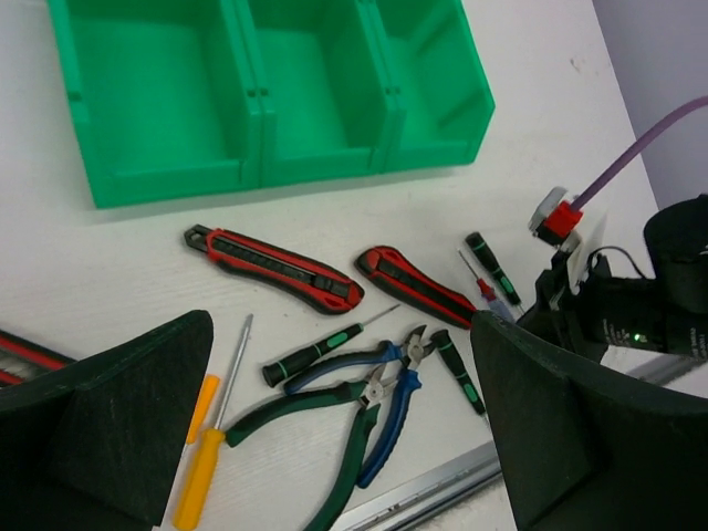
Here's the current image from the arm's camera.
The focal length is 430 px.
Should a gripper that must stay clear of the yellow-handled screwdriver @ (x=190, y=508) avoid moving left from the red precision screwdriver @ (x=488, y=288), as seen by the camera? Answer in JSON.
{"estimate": "yes"}
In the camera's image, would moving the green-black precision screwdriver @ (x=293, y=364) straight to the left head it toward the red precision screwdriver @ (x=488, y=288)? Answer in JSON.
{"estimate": "no"}
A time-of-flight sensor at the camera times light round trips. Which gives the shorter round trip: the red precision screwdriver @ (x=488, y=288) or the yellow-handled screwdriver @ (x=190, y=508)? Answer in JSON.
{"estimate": "the yellow-handled screwdriver"}
